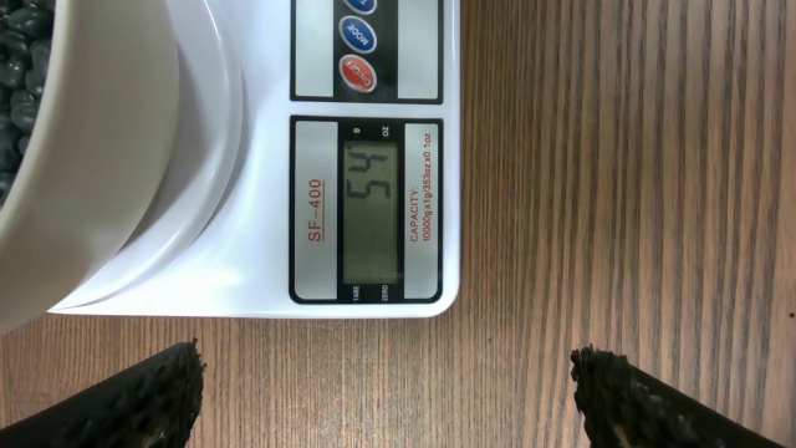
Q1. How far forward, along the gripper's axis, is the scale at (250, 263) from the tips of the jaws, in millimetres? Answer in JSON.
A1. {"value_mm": 54}

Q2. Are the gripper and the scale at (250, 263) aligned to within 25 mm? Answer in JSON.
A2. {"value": false}

